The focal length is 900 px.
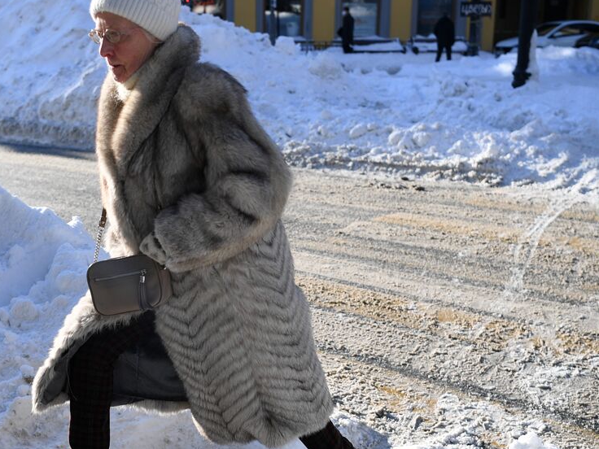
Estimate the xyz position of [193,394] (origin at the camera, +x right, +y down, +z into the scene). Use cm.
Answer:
(-33, 53, 277)

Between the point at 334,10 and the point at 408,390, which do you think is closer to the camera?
the point at 408,390

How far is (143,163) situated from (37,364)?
1.50 m

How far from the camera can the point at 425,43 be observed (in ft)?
102

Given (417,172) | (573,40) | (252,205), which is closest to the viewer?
(252,205)

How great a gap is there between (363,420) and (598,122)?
26.6 feet

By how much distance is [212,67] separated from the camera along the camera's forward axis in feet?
9.14

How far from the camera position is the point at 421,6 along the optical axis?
3252cm

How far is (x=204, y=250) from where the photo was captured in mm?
2604

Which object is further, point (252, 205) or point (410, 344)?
point (410, 344)

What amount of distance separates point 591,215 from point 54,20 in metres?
11.3

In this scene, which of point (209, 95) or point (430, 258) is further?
point (430, 258)

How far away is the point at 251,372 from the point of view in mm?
2741

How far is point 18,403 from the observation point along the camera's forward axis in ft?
11.7

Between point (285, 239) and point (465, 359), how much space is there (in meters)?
2.11

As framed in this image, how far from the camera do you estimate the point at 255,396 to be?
276cm

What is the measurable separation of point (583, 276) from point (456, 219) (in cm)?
174

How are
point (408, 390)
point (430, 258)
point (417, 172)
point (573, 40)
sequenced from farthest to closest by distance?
point (573, 40), point (417, 172), point (430, 258), point (408, 390)

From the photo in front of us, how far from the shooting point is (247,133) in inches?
107

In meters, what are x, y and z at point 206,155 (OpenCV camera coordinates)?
(-0.28, -0.21, 2.71)

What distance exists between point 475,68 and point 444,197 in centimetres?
1384

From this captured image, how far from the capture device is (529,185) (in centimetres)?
910

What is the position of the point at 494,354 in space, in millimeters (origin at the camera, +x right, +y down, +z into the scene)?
(1015, 683, 4800)
